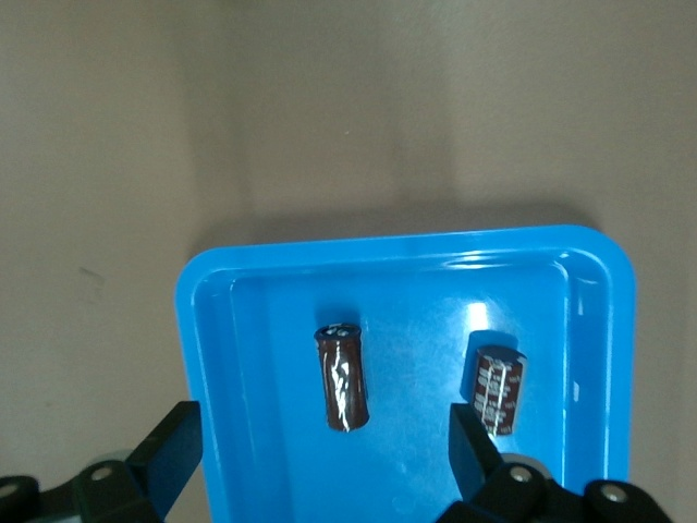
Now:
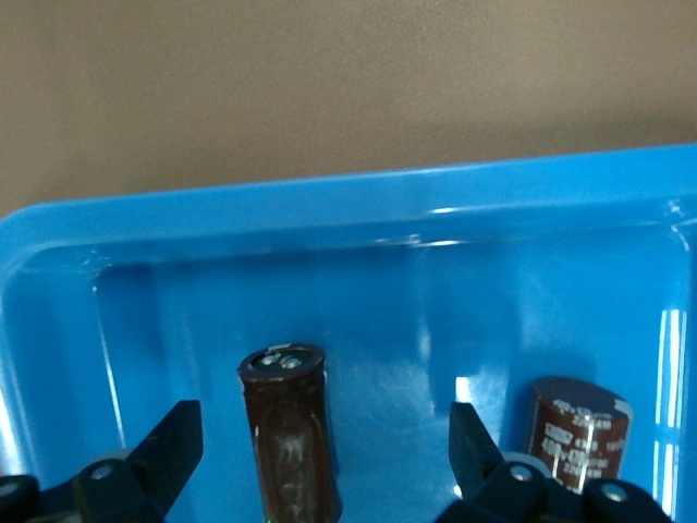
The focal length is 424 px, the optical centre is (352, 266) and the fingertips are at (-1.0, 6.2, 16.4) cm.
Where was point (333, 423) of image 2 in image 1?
[366, 369]
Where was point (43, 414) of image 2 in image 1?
[208, 357]
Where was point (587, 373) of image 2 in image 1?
[511, 343]
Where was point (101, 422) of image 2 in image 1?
[233, 362]
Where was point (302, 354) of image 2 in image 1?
[348, 329]
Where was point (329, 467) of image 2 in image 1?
[362, 393]
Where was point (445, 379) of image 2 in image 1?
[429, 346]
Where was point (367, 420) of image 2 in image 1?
[385, 368]
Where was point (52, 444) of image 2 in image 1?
[212, 373]
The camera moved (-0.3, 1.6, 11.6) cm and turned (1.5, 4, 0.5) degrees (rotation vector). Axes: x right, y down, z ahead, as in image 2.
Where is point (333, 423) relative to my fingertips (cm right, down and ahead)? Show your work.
Match in image 1: (366, 369)
Lens distortion: small
With the camera's turn undone = (366, 369) rotated by (-1.5, -4, -0.5) degrees = (337, 381)
Shift in y = 381 - 423 = -42 px
Pixels from centre = 381 - 266 = 115 px
Depth = (focal length · move down - pixels from centre · move ahead) / shift = (424 · 1.6 - 115 · 11.6) / (-42) = (678.4 - 1334) / (-42) = -655.6 / (-42) = 15.6 cm
Right of the camera = (x - centre x) · depth / focal length = (333 - 352) · 15.6 / 424 = -0.7 cm
Down from the camera = (y - centre y) · depth / focal length = (423 - 266) · 15.6 / 424 = 5.8 cm
From the fingertips = (right, down, depth) - fingertips = (-0.7, 5.8, 15.6) - (-1.0, 6.2, 16.4) = (0.3, -0.4, -0.8) cm
Would the fingertips close on that exact spot? yes
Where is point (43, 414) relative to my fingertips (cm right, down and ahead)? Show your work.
Match in image 1: (208, 357)
Lens distortion: small
With the camera's turn undone = (208, 357) rotated by (-1.5, -4, -0.5) degrees = (174, 373)
Shift in x = 174 - 43 = 131 px
Pixels from centre = 174 - 352 = -178 px
Depth = (focal length · move right - pixels from centre · move ahead) / shift = (424 · (-0.3) - (-178) · 11.6) / 131 = (-127.2 - (-2064.8)) / 131 = 1937.6 / 131 = 14.8 cm
Right of the camera ≈ -11.0 cm
Down from the camera ≈ 5.2 cm
From the fingertips = (right, down, depth) - fingertips = (-11.0, 5.2, 14.8) - (-1.0, 6.2, 16.4) = (-10.0, -1.0, -1.6) cm
Would the fingertips close on that exact spot? no
